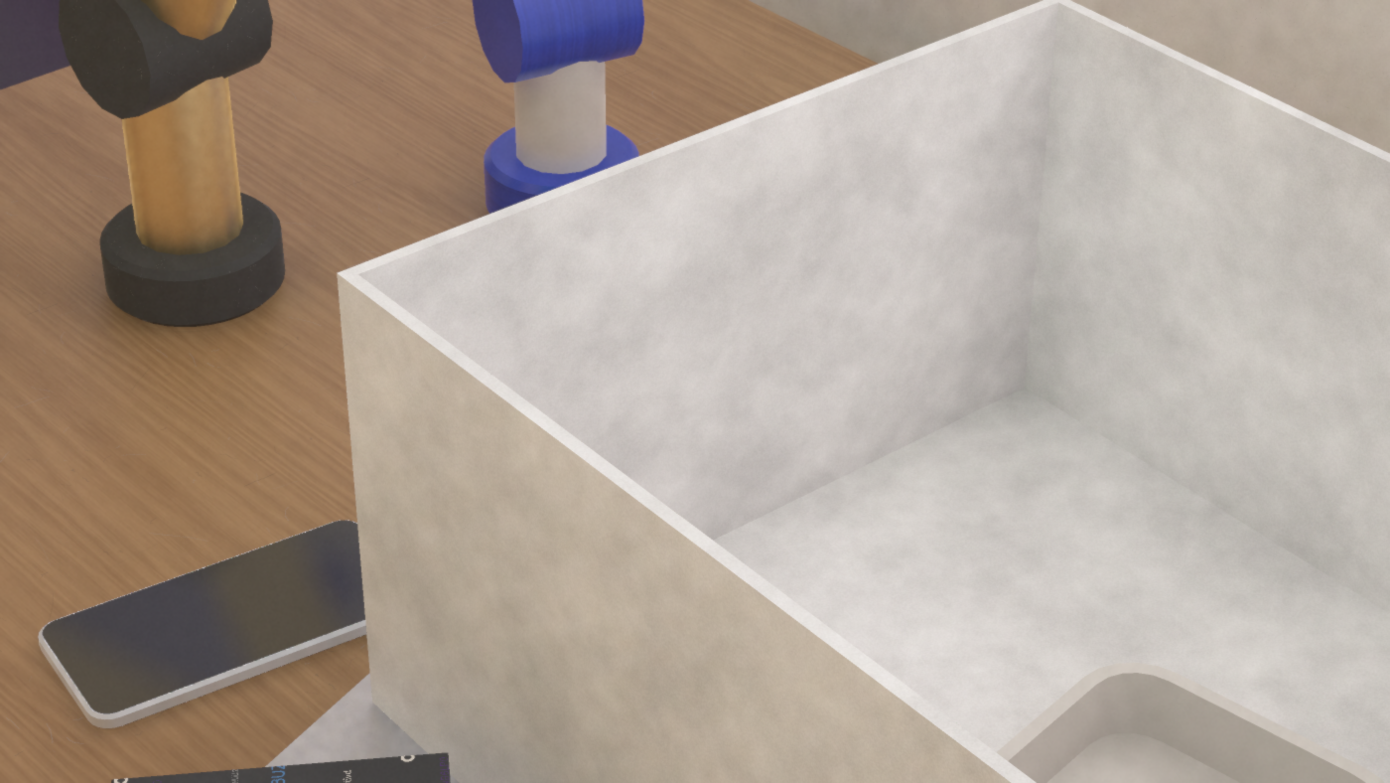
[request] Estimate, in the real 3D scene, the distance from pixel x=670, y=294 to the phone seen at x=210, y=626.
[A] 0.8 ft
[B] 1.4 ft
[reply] A
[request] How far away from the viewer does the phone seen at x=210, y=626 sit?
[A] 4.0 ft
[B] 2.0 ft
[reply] A
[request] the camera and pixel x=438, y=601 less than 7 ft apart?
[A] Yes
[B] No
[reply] A
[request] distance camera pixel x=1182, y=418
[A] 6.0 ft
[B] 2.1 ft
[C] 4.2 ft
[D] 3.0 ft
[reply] C
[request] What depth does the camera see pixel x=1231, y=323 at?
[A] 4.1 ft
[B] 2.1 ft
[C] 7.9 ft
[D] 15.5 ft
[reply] A
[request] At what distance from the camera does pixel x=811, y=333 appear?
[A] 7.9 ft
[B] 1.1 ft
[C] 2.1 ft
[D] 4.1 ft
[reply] D
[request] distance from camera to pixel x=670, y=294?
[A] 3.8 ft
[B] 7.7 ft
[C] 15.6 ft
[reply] A
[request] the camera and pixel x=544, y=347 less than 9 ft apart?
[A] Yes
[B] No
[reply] A
